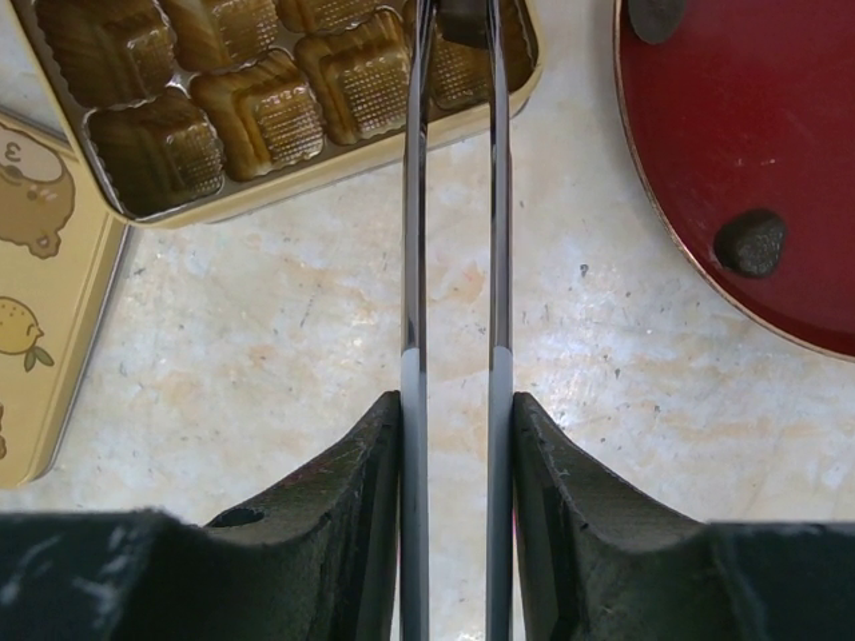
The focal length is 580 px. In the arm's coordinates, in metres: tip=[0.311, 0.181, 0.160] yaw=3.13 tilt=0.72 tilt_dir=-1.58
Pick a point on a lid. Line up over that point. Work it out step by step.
Lid: pixel (16, 234)
Where the gripper would land: (465, 323)
Error right in the picture ≈ -0.212 m
Error up in the picture ≈ 0.044 m
Picture right, in the arm's axes = (cos(yaw), sin(yaw)) = (cos(3.13), sin(3.13)) = (-1.000, 0.012)
Picture up, in the arm's axes = (-sin(yaw), cos(yaw)) = (-0.012, -1.000)
Move = error right × picture right + error up × picture up = -0.212 × (-1.000, 0.012) + 0.044 × (-0.012, -1.000) = (0.211, -0.047) m
New position = tip + move = (0.311, 0.181) + (0.211, -0.047) = (0.522, 0.134) m
Length of the move = √(0.211² + (-0.047)²) = 0.216 m
Lined up to begin with (within 0.02 m)? 0.216 ≥ 0.02, so no
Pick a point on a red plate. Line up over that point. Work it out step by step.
Red plate: pixel (795, 100)
Where the gripper would land: (465, 323)
Error right in the picture ≈ 0.153 m
Error up in the picture ≈ 0.107 m
Picture right, in the arm's axes = (cos(yaw), sin(yaw)) = (cos(3.13), sin(3.13)) = (-1.000, 0.012)
Picture up, in the arm's axes = (-sin(yaw), cos(yaw)) = (-0.012, -1.000)
Move = error right × picture right + error up × picture up = 0.153 × (-1.000, 0.012) + 0.107 × (-0.012, -1.000) = (-0.154, -0.105) m
New position = tip + move = (0.311, 0.181) + (-0.154, -0.105) = (0.157, 0.076) m
Length of the move = √((-0.154)² + (-0.105)²) = 0.186 m
Lined up to begin with (within 0.02 m)? 0.186 ≥ 0.02, so no
